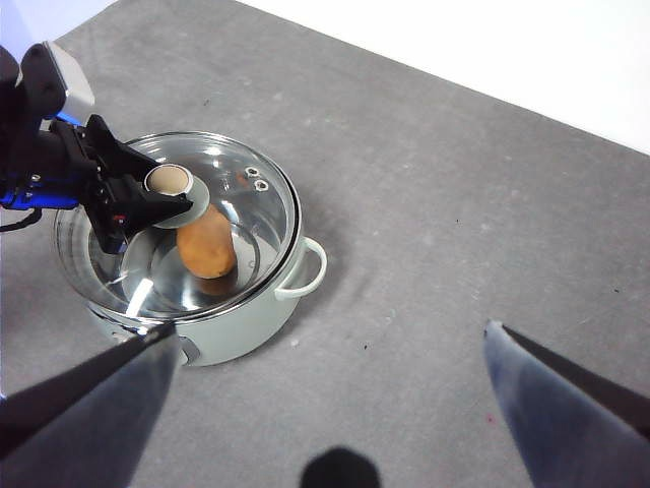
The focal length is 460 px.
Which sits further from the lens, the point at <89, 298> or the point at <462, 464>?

point at <462, 464>

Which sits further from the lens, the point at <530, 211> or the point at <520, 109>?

point at <520, 109>

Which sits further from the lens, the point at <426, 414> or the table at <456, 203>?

table at <456, 203>

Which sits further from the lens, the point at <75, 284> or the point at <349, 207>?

point at <349, 207>

